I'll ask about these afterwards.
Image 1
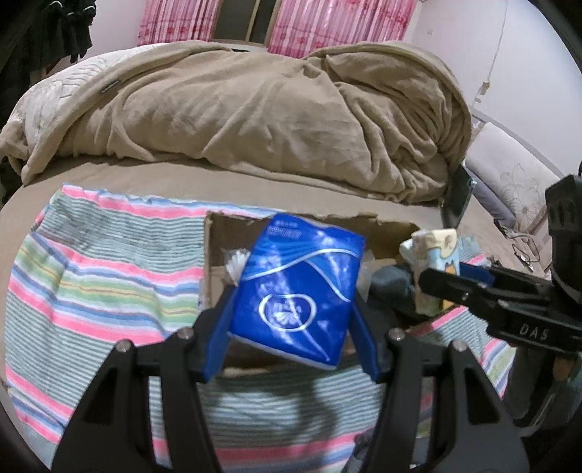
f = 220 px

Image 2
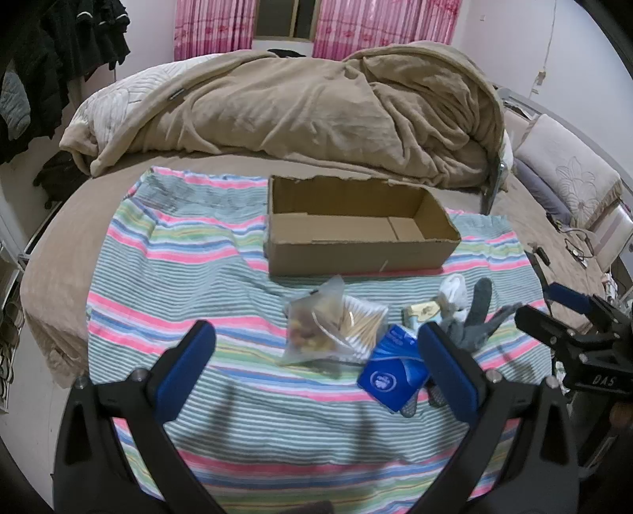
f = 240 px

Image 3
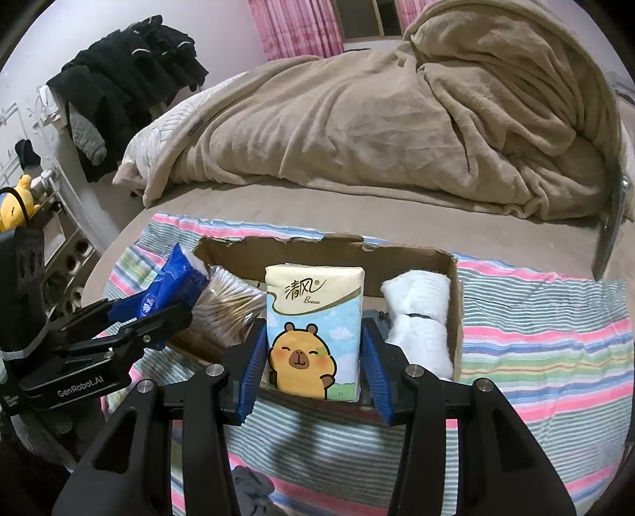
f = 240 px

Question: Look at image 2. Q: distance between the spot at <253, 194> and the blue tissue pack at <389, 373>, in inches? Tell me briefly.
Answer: 12.8 inches

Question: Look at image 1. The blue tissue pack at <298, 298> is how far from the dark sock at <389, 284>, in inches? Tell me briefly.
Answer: Estimated: 5.5 inches.

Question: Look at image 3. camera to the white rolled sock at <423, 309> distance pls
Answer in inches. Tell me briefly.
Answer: 5.5 inches from the camera.

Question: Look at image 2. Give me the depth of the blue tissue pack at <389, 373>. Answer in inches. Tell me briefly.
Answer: Somewhere near 7.9 inches.

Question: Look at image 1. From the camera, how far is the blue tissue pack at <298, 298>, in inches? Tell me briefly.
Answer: Around 3.9 inches.

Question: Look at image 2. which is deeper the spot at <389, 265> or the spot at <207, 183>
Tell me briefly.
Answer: I'd go with the spot at <207, 183>.

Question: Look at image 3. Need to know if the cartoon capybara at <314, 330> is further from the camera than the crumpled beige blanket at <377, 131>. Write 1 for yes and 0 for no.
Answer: 0

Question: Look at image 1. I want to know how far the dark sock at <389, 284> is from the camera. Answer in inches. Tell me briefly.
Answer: Approximately 7.9 inches.

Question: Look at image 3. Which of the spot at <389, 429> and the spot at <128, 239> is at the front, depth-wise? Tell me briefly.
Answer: The spot at <389, 429> is the nearer one.

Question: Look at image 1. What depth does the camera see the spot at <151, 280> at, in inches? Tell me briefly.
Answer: Looks like 7.9 inches.

